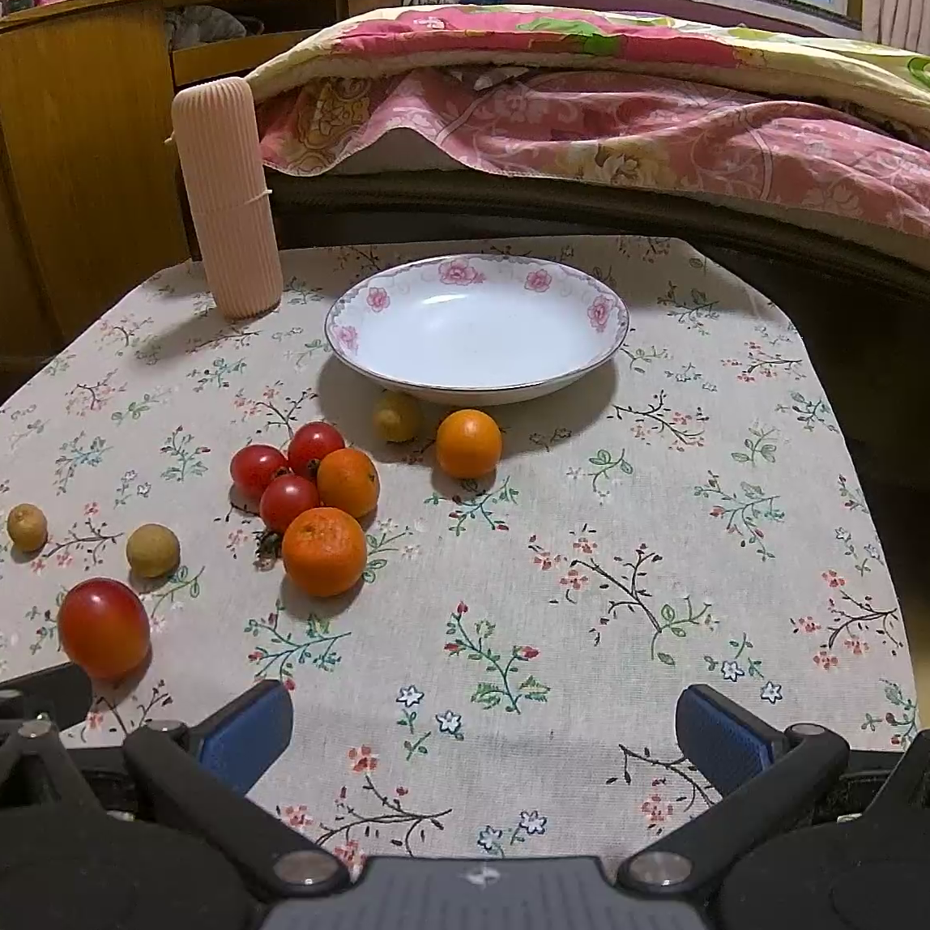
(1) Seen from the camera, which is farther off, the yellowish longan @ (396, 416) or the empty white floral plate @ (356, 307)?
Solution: The empty white floral plate
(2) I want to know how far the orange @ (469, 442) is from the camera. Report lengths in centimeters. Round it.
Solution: 28 centimeters
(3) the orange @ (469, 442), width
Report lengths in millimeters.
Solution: 33 millimeters
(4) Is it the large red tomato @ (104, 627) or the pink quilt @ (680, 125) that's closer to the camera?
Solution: The large red tomato
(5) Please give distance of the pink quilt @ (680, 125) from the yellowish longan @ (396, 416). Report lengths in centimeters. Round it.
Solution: 30 centimeters
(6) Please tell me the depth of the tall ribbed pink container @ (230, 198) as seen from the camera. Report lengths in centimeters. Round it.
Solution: 34 centimeters
